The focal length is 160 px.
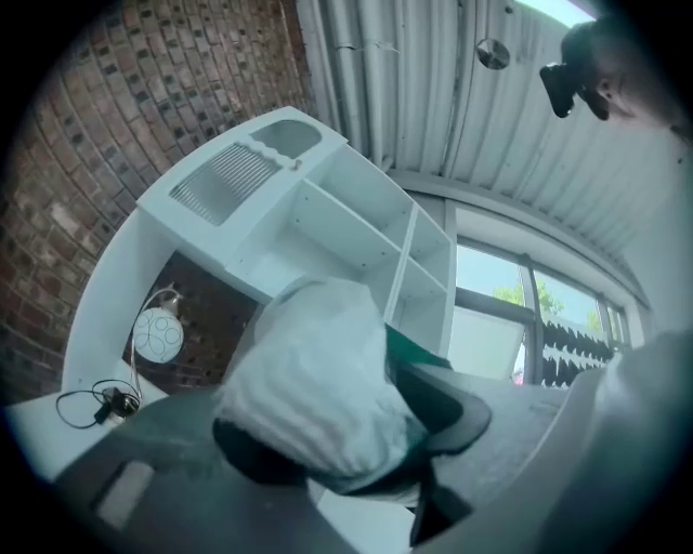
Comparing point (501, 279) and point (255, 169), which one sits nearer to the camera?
point (255, 169)

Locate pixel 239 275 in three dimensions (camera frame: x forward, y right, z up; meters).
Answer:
(0.293, -0.222, 0.010)

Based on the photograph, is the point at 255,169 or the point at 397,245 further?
the point at 397,245

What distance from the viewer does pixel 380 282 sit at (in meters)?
0.543

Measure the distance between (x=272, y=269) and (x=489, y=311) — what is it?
1460mm

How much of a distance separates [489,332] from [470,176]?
1.378m

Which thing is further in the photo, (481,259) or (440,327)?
(481,259)

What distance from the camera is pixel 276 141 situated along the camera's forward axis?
0.389 metres

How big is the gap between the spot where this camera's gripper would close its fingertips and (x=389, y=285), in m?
0.395

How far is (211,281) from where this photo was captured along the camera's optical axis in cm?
62.2

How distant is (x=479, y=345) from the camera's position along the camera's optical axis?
3.449ft

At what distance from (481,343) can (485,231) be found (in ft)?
3.271

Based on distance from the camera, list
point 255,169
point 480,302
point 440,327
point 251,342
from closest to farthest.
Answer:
point 255,169 < point 440,327 < point 251,342 < point 480,302

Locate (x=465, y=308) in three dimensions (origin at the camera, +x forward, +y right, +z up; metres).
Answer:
(1.108, 0.883, -0.222)

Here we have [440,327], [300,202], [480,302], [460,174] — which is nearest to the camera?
[300,202]

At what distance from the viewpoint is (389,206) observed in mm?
719

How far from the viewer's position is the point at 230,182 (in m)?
0.304

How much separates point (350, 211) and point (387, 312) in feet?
1.008

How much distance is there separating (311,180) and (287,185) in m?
0.170

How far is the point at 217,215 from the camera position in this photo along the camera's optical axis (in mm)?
277

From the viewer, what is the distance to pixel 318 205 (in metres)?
0.471

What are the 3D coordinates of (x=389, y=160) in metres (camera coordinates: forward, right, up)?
(1.303, 0.358, 1.111)

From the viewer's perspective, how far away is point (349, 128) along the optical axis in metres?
0.909

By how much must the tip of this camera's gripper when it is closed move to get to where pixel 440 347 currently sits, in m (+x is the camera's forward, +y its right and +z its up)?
(0.407, 0.310, -0.187)

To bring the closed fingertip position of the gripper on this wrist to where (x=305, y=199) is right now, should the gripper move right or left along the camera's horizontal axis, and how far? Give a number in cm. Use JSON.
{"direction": "left", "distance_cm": 14.6}

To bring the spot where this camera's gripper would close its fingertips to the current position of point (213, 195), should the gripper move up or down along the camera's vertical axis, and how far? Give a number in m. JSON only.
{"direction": "up", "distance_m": 0.245}

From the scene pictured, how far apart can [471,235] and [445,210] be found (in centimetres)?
43.2
